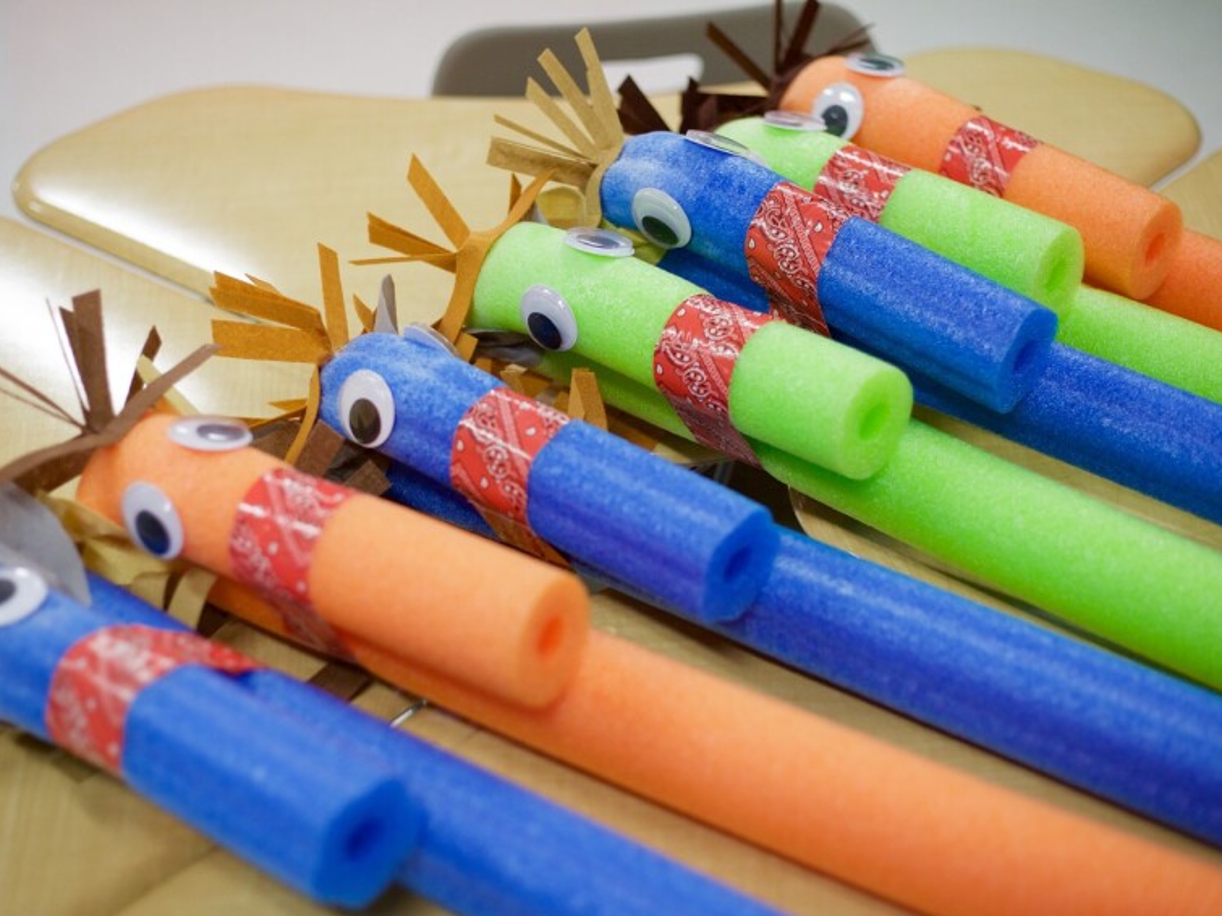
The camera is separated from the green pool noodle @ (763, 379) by 41.9 inches.
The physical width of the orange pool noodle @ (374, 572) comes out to 2.5 inches.
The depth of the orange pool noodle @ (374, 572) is 38.3 inches.
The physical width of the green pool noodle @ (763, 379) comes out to 2.0 inches.
